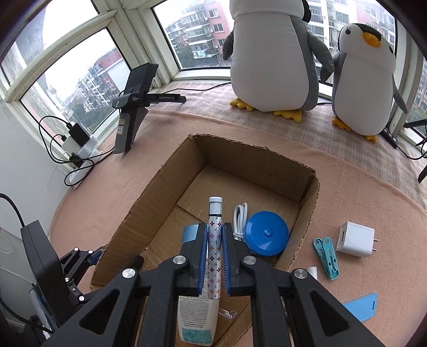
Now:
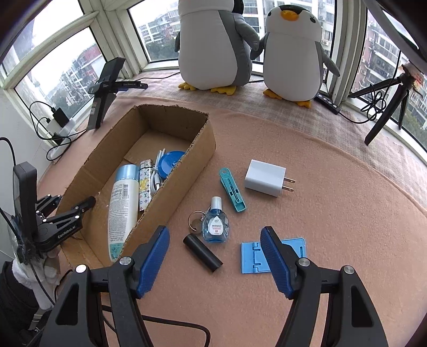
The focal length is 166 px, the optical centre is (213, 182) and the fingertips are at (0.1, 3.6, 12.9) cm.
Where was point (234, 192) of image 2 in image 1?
[333, 261]
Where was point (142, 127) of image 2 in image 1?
[198, 162]
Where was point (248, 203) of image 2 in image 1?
[338, 267]
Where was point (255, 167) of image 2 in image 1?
[350, 230]
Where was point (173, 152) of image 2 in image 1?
[263, 213]
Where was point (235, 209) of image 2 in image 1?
[329, 277]
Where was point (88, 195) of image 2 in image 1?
[133, 255]
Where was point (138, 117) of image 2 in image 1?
[194, 151]
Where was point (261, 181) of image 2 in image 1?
[356, 246]
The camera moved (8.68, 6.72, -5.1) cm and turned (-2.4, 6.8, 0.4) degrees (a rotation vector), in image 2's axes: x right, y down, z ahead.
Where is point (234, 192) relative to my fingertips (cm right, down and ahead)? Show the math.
In image 1: (333, 261)
Lens distortion: too large to triangulate
Depth ~ 19.6 cm
Right of the camera = (x - centre x) * depth / focal length = (234 - 213) * 19.6 / 166 = 2.5 cm
Down from the camera = (y - centre y) * depth / focal length = (192 - 182) * 19.6 / 166 = 1.2 cm
Offset = (right, down, depth) - fingertips = (2.5, 1.2, 19.6) - (0.1, 3.6, 12.9) = (2.4, -2.4, 6.7) cm
Is that point where the fingertips would close? no
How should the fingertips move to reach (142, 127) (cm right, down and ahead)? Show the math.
In image 1: (198, 162)
Lens distortion: too large to triangulate
Depth ~ 27.7 cm
Right of the camera ~ -13.5 cm
Down from the camera ~ -10.4 cm
Offset = (right, down, depth) - fingertips = (-13.5, -10.4, 27.7) - (0.1, 3.6, 12.9) = (-13.6, -14.0, 14.8) cm
Is that point where the fingertips would close? no
